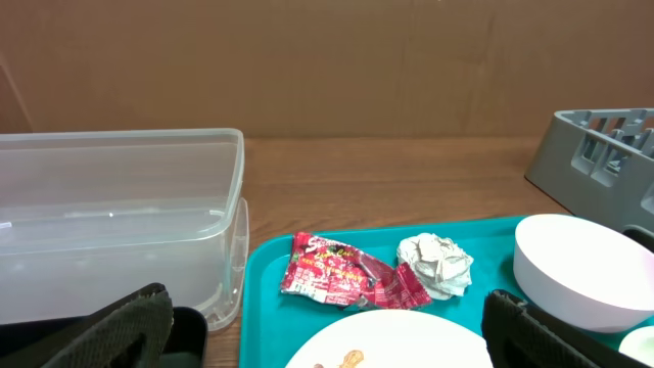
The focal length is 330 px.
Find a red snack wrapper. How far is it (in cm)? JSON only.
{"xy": [337, 275], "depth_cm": 30.3}
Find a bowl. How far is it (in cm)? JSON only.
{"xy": [582, 266], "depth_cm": 28.3}
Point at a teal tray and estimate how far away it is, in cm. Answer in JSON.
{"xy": [284, 318], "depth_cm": 28.2}
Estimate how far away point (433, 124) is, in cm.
63.4
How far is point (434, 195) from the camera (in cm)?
46.3
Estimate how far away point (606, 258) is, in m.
0.29
